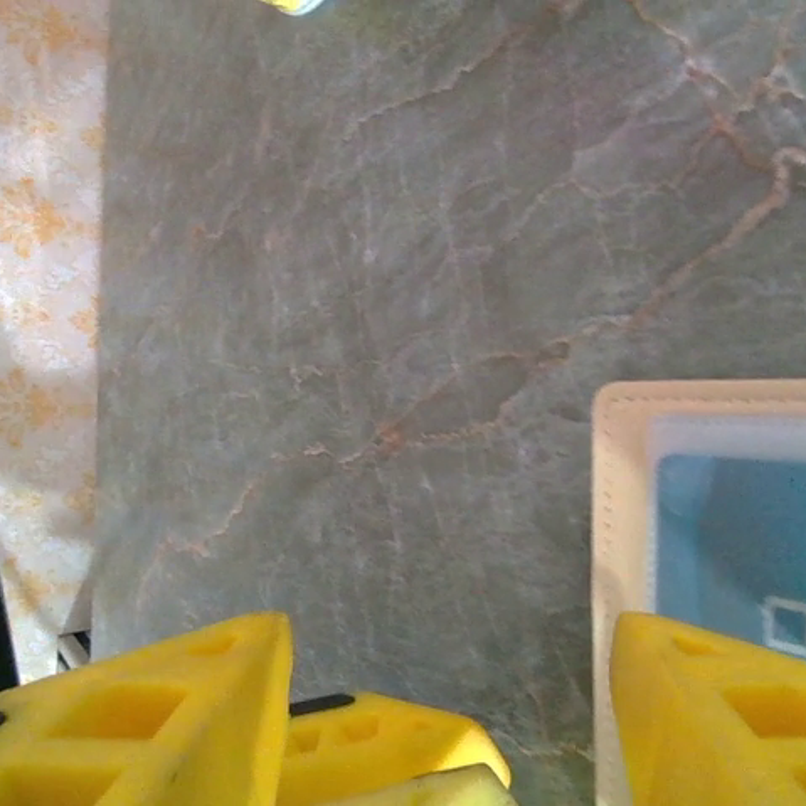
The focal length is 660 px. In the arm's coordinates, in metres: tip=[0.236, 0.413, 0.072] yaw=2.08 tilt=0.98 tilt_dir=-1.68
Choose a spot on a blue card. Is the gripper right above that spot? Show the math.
Blue card: pixel (771, 546)
Where the gripper would land: (644, 591)
Gap right in the picture ≈ 0.025 m
Gap up in the picture ≈ 0.011 m
Picture right, in the arm's axes = (cos(yaw), sin(yaw)) = (cos(2.08), sin(2.08)) = (-0.487, 0.873)
Picture up, in the arm's axes = (-sin(yaw), cos(yaw)) = (-0.873, -0.487)
Move = gap right · picture right + gap up · picture up = 0.025 · (-0.487, 0.873) + 0.011 · (-0.873, -0.487) = (-0.022, 0.016) m
Target = tip + move = (0.236, 0.413) + (-0.022, 0.016) = (0.214, 0.429) m
Length of the move = √((-0.022)² + 0.016²) = 0.027 m
Lined up (within 0.02 m)? 0.027 ≥ 0.02, so no
